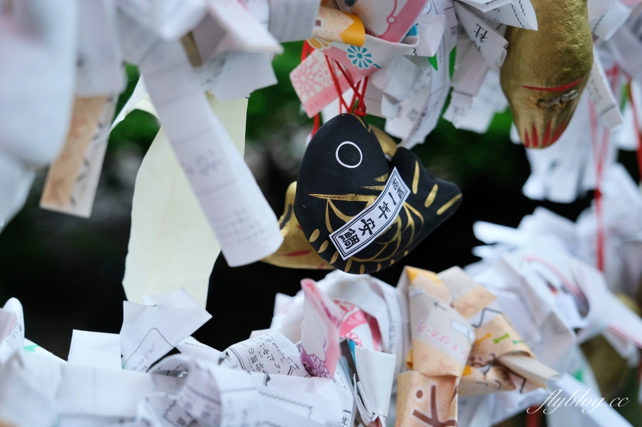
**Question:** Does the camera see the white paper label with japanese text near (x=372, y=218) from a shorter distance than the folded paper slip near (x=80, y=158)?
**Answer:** no

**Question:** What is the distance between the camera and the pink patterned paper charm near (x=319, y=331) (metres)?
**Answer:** Around 0.335m.

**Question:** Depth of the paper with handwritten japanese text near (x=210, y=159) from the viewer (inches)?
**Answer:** Roughly 11.4in from the viewpoint.

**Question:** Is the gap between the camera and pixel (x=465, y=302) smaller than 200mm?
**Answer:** no

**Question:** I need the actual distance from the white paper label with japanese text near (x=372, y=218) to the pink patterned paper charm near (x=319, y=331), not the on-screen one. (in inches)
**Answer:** Just about 2.5in.

